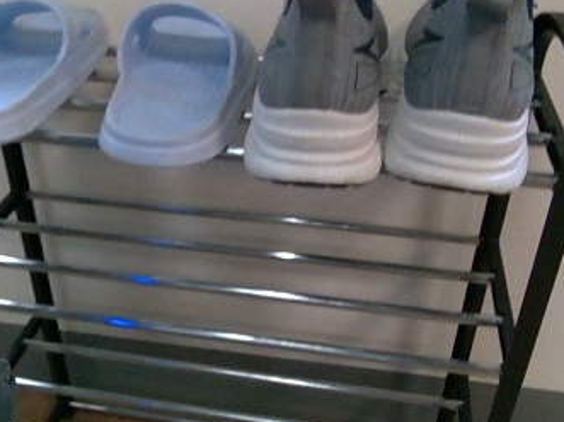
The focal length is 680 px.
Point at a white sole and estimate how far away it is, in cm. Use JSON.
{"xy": [317, 147], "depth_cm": 37.6}
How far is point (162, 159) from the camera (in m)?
0.415
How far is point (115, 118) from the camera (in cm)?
42.8
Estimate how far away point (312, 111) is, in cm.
36.8
